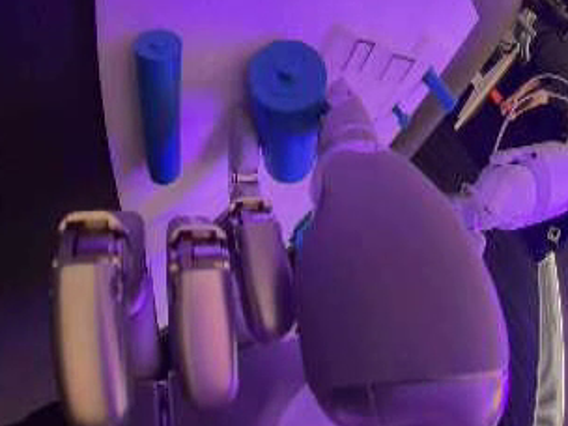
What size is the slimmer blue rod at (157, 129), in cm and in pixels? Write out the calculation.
Actual span ≈ 4.8 cm
Endpoints: (157, 30), (157, 184)
Span in the image = 184 - 30 = 154 px
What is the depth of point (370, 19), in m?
0.13
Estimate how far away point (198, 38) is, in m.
0.08
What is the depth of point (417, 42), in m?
0.19
